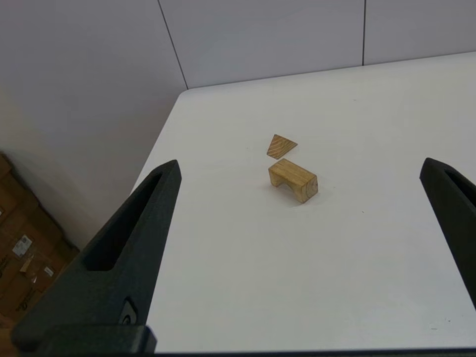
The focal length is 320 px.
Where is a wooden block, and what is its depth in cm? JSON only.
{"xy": [287, 174], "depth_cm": 40.6}
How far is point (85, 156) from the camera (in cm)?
83.7
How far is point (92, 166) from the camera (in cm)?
86.0
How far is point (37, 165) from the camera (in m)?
0.921
